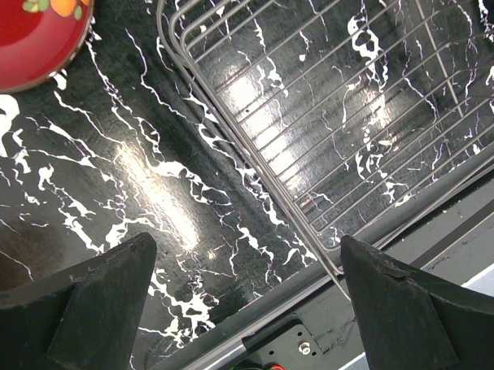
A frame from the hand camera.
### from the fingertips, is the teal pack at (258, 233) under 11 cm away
I don't see the teal pack anywhere in the frame.

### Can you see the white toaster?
No.

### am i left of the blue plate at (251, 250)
I can't spot any blue plate.

